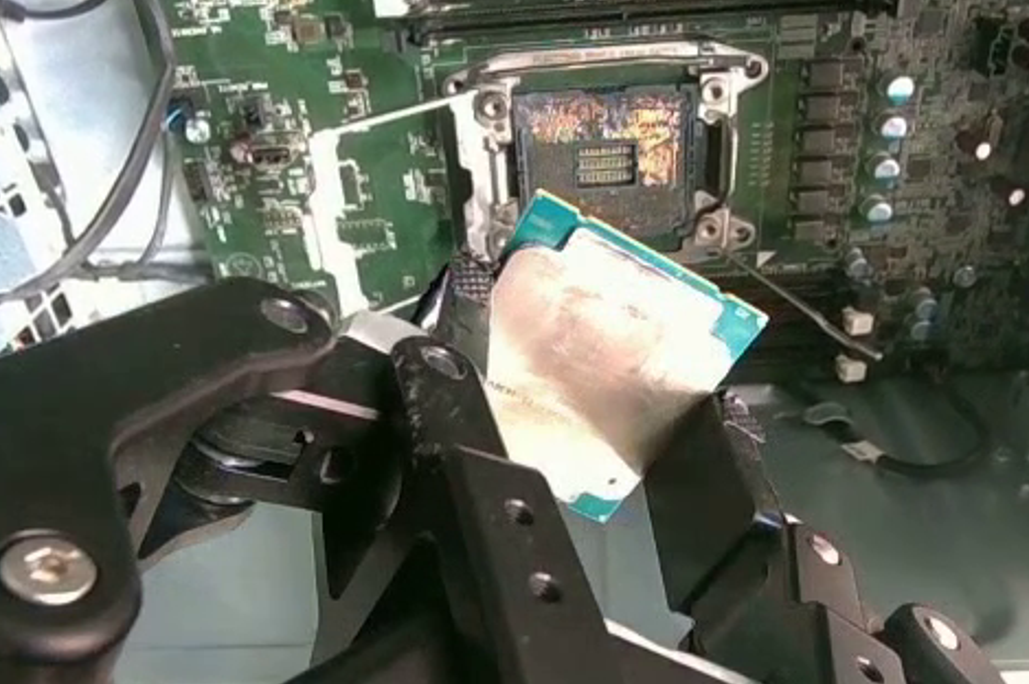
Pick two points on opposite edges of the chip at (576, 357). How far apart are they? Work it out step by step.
True span ≈ 3.7 cm
Edge pixels: (486, 305), (676, 415)
Span in the image = √((676 - 486)² + (415 - 305)²) = 220 px
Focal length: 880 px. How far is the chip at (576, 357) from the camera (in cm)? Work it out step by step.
Depth = focal length × true span / span in the image = 880 × 3.7 / 220 = 14.8 cm
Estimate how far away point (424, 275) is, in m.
0.316
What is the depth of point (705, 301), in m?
0.141
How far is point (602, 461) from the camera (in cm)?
15.1
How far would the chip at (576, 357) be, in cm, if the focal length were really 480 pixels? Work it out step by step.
Depth = focal length × true span / span in the image = 480 × 3.7 / 220 = 8.1 cm
